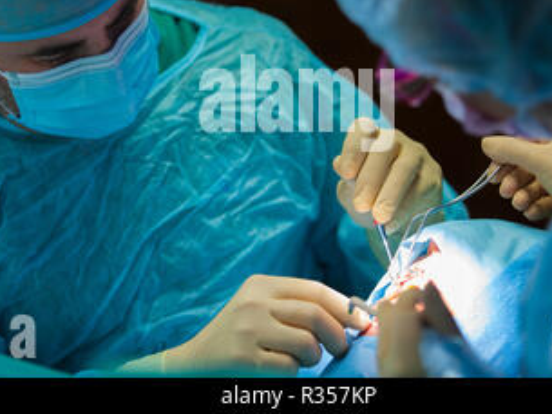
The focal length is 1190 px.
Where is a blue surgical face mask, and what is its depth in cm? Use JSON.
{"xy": [89, 87], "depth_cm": 99.3}
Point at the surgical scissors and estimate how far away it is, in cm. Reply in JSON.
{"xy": [435, 210], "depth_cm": 101.0}
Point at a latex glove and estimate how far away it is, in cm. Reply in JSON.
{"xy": [270, 329], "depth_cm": 88.1}
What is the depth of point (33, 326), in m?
1.00
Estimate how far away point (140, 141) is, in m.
1.05
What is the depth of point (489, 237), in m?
0.95
